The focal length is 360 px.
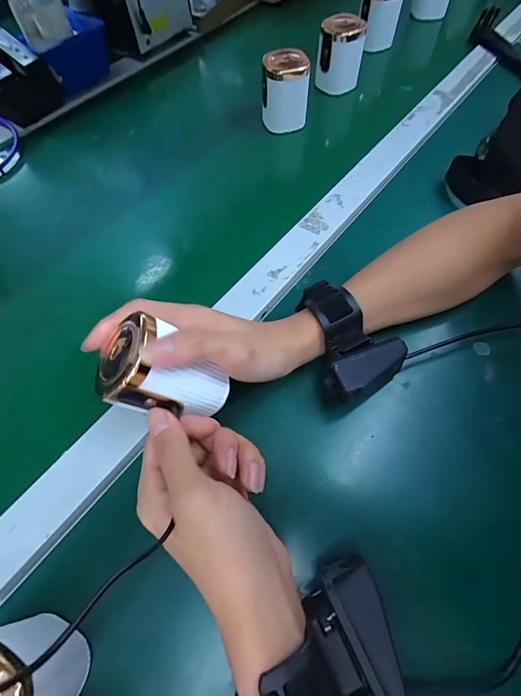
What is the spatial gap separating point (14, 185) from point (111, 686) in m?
0.640

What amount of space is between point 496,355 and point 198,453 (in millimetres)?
266

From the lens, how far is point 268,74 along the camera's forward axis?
0.414 meters

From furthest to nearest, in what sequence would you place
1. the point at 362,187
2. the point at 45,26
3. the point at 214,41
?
1. the point at 214,41
2. the point at 45,26
3. the point at 362,187

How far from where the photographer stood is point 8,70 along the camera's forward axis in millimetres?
431

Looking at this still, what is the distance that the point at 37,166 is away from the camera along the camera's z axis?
0.537 m

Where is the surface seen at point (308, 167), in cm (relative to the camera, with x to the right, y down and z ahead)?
(10.3, -38.9, 76.3)

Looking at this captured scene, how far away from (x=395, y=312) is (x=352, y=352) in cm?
6.3

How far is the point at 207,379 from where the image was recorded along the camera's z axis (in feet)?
0.772

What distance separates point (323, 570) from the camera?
0.700ft

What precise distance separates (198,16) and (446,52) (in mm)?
507

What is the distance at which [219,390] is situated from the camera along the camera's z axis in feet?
0.799

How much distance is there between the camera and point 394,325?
1.035 ft

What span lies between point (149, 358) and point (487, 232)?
0.922 feet

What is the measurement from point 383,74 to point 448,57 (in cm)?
21.7

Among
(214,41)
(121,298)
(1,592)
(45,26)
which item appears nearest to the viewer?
(1,592)

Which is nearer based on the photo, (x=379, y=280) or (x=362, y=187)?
(x=379, y=280)

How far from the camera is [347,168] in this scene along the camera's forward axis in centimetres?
79.6

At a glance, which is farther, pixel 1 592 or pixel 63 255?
pixel 63 255

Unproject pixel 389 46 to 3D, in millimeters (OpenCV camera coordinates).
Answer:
(208, -488, 575)

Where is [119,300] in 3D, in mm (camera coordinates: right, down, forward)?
(-313, -107, 788)

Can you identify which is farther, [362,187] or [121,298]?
[121,298]

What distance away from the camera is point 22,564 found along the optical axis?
0.791 feet
